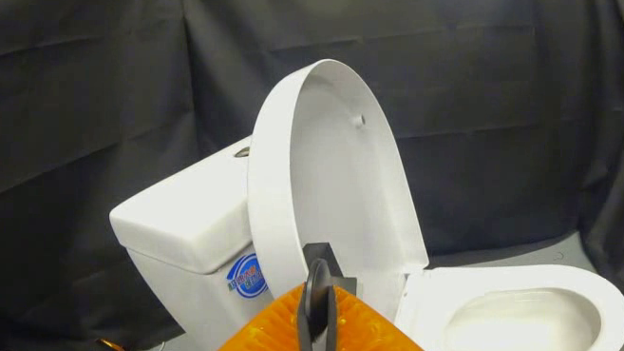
Operator: Need the closer of pixel x=583, y=202 and pixel x=540, y=267 to the camera.
Robot: pixel x=540, y=267
Operator: how far away is pixel x=505, y=85 from the camera in this shot
Give it in centimeters.
Robot: approximately 88.8 centimetres
Operator: Estimate depth: pixel x=423, y=216. Give it in centimeters.
Robot: approximately 109.6 centimetres
Operator: Say which is more distant from the camera: pixel x=160, y=240 or pixel x=567, y=110.
Robot: pixel x=567, y=110
Operator: How far does the camera sit from pixel x=121, y=170? Give it in centimeters.
Robot: approximately 85.1 centimetres
Operator: Distance of pixel x=583, y=202 relative to pixel x=423, y=216? Give it in centimeters.
Robot: approximately 75.1 centimetres
